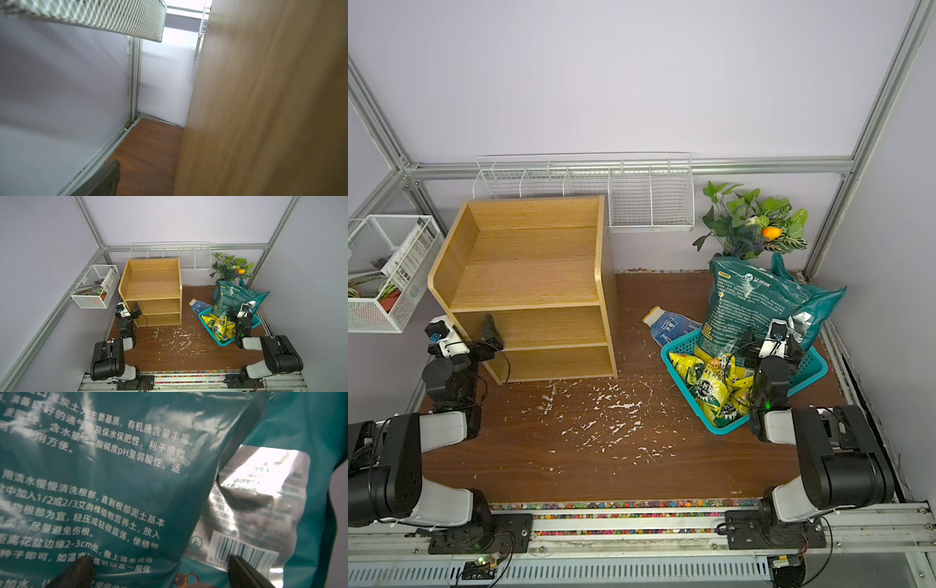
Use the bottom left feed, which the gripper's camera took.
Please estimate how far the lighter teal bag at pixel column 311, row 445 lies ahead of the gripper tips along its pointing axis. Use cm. Around 3.0 cm forward.
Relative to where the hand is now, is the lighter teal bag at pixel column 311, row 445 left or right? Should be right.
